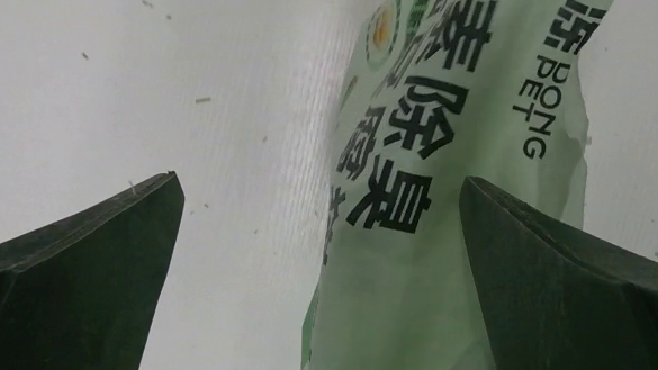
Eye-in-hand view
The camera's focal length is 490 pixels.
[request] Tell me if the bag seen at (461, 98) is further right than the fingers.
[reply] Yes.
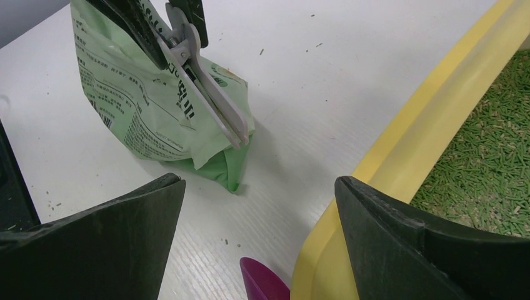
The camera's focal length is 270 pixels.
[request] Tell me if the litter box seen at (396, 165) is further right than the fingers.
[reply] Yes.
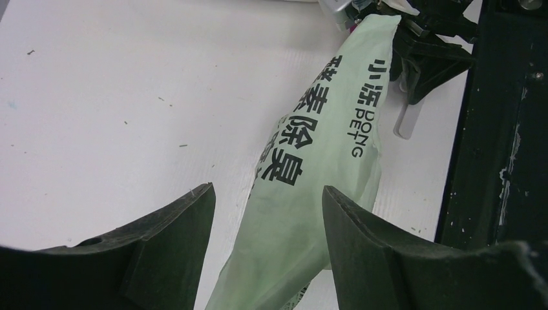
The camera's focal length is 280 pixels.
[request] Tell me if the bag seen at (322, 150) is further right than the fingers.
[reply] Yes.
